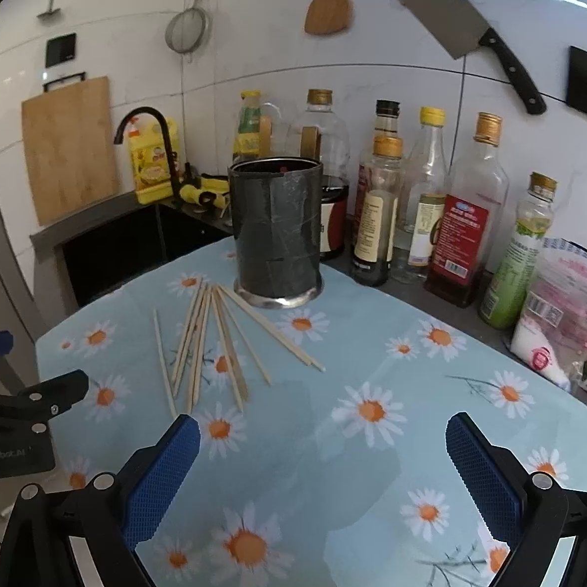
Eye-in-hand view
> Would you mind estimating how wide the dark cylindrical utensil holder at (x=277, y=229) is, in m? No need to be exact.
0.10 m or so.
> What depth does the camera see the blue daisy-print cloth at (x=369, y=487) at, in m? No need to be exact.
0.21 m or so.
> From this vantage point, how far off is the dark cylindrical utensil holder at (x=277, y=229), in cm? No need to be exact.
Close to 31 cm.
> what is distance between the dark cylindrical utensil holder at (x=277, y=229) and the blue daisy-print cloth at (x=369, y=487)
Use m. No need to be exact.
Close to 0.26 m.
